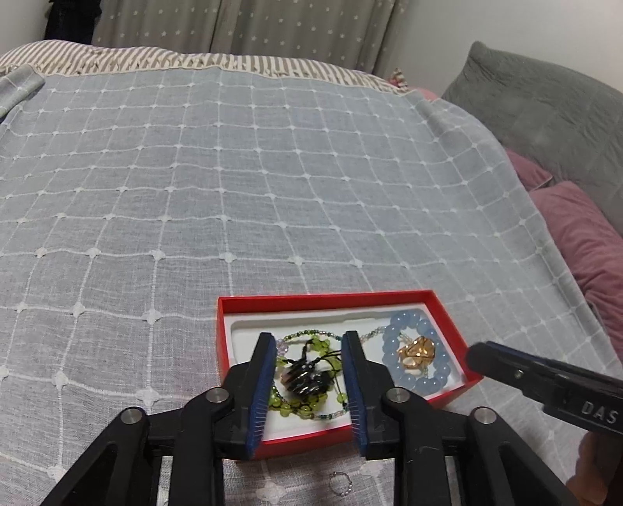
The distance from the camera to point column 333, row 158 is 51.5 centimetres.
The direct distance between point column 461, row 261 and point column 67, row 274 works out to 50.2 centimetres.
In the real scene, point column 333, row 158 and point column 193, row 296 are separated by 38.9 centimetres, point to point.
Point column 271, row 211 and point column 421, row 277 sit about 21.3 centimetres from each other.
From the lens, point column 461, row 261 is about 39.2 centimetres away.
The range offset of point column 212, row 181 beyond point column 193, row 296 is 15.3 centimetres.
